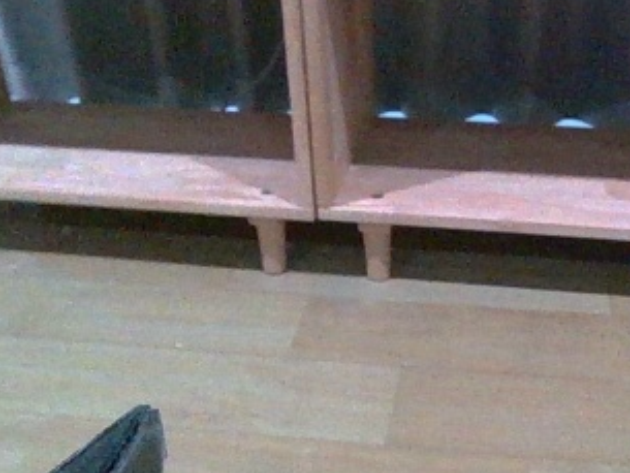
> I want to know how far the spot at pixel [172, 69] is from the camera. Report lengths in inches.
50.1
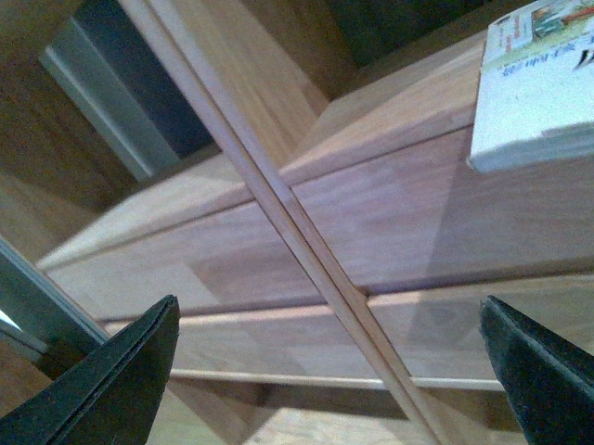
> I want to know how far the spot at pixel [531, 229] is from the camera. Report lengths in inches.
10.8
